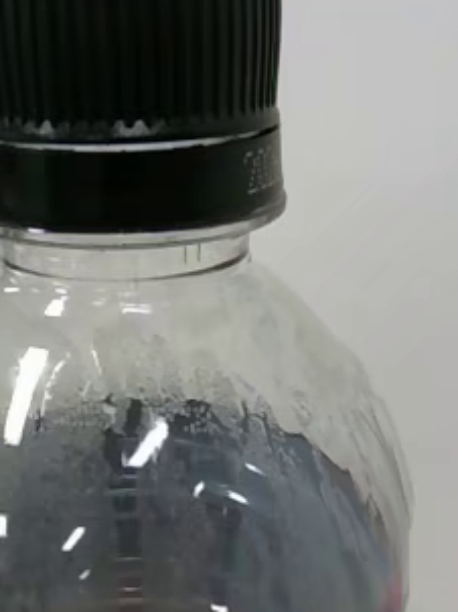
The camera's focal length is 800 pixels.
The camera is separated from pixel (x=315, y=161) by thirty-nine centimetres.
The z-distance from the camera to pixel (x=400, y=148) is thirty-six centimetres.
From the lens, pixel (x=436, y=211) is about thirty-six centimetres away.
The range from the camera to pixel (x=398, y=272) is thirty-seven centimetres.
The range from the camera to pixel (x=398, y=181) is thirty-six centimetres.
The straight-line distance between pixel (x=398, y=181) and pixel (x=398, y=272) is four centimetres.
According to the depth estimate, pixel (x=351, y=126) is thirty-seven centimetres from the camera.
